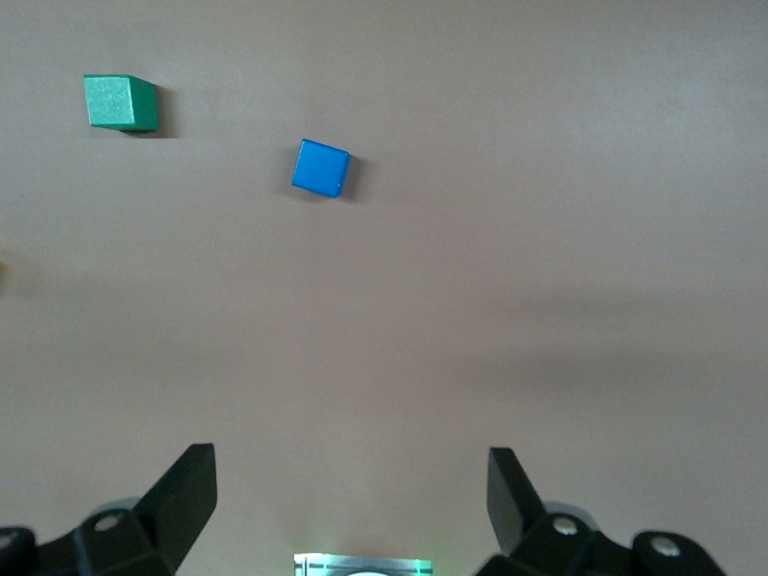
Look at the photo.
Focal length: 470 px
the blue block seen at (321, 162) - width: 0.05 meters
